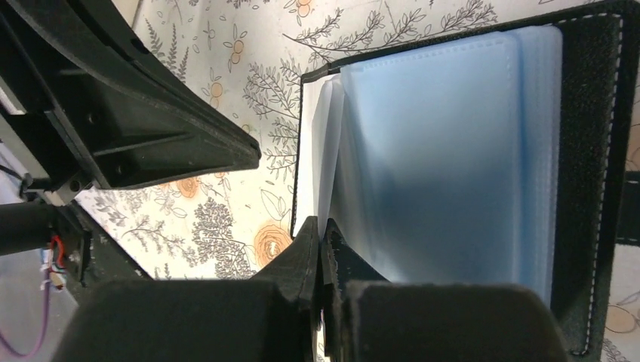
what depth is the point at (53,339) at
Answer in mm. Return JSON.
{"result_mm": 479}
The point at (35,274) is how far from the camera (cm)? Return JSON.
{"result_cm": 50.9}
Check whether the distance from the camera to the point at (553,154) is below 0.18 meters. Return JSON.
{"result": true}
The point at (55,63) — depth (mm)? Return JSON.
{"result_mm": 139}
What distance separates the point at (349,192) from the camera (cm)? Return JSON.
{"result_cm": 13.4}
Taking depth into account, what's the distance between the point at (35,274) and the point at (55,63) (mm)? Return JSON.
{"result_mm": 538}
